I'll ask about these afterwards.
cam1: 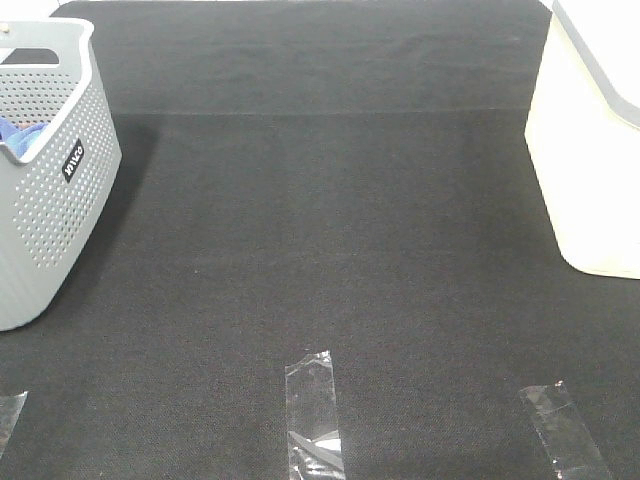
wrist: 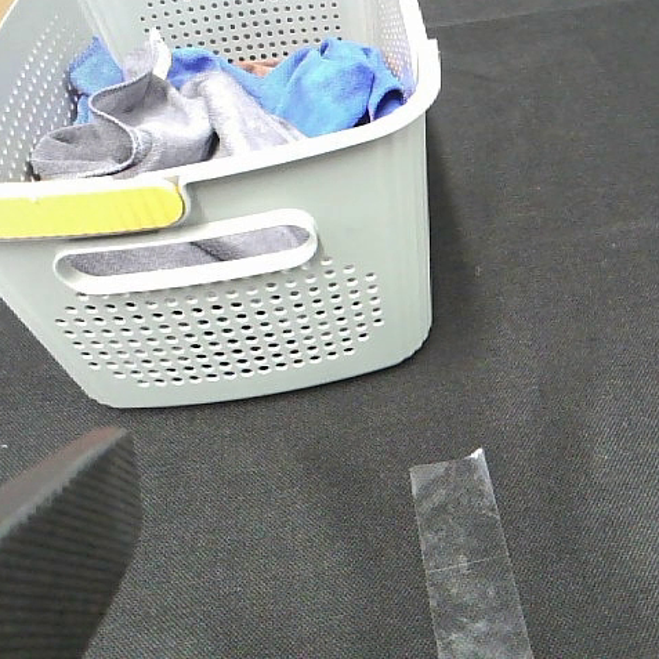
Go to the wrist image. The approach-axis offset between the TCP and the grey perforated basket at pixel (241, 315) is 23.4 cm.
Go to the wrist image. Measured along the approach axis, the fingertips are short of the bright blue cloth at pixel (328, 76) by 43.1 cm.
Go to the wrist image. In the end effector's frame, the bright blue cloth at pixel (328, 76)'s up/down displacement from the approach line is 4.6 cm up.
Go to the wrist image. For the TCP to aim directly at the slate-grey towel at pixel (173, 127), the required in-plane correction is 14.4 cm left and 1.8 cm up.
